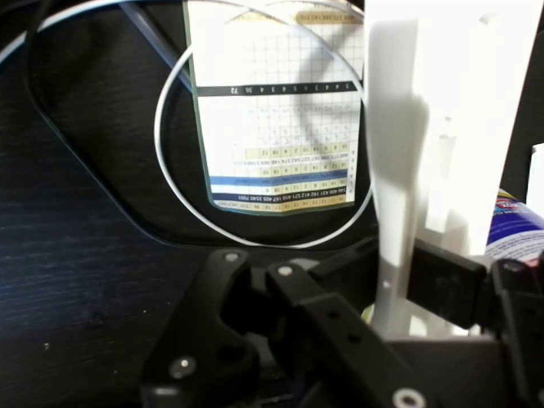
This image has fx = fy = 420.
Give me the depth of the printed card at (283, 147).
26.4 centimetres.
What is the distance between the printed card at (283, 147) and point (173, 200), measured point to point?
8.1 centimetres.
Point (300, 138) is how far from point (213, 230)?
9.0 centimetres.
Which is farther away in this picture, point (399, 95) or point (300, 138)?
Point (300, 138).
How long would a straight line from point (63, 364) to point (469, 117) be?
33.2 centimetres.
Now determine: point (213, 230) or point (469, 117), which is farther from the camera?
Point (213, 230).
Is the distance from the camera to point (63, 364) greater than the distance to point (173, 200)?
Yes.
